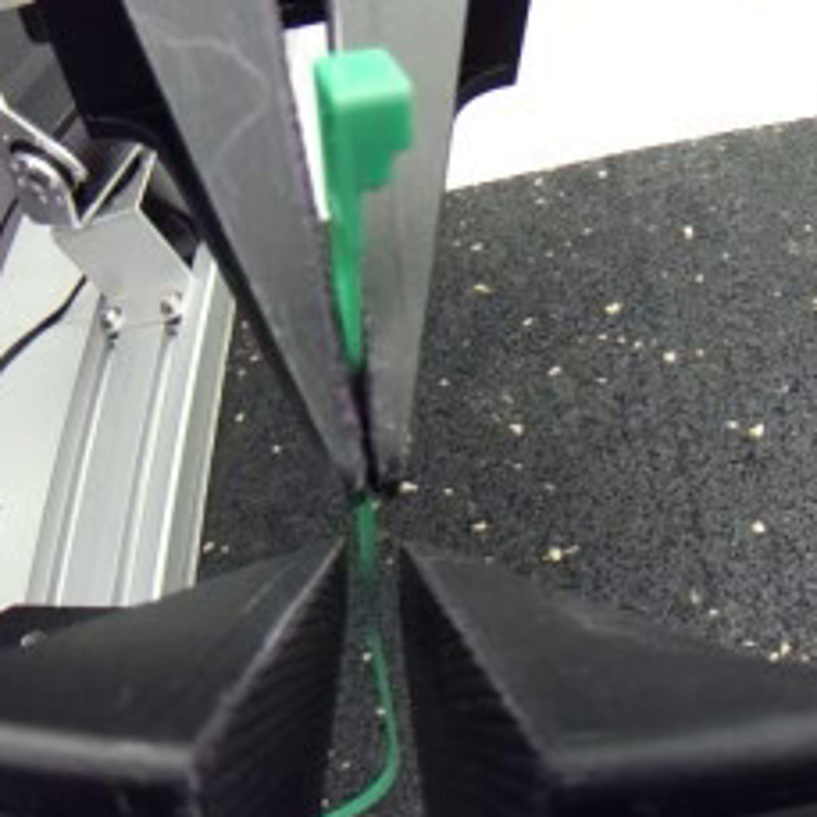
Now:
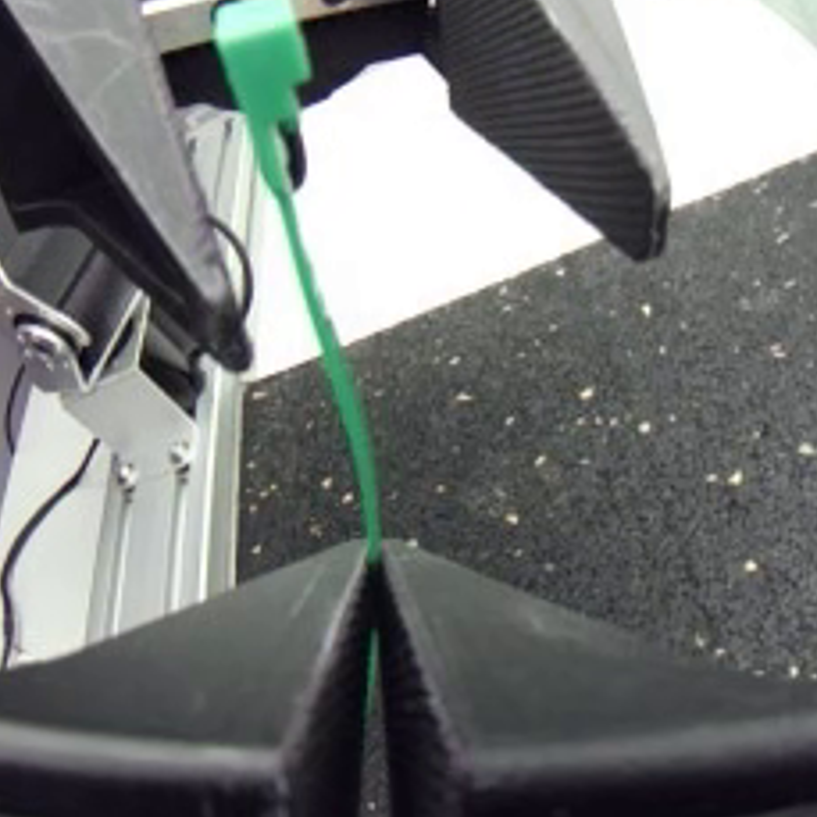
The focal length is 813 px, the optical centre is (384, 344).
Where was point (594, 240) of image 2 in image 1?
[641, 150]
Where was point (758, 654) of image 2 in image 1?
[751, 623]
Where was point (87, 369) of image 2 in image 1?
[82, 206]
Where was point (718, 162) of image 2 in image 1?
[782, 92]
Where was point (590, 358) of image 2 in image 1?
[621, 271]
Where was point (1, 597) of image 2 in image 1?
out of view
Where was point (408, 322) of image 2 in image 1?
hidden
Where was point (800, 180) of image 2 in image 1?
out of view
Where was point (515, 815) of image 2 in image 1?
on the gripper
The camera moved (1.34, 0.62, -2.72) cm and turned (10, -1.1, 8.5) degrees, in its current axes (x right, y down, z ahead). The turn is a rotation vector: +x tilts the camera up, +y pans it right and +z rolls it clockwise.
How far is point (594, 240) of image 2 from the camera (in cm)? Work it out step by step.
Same point in image 1: (641, 150)
Lens distortion: too large to triangulate
Depth ≈ 43.8 cm
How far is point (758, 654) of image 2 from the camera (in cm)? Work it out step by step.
Same point in image 1: (751, 623)
Lens distortion: too large to triangulate
Depth ≈ 25.6 cm
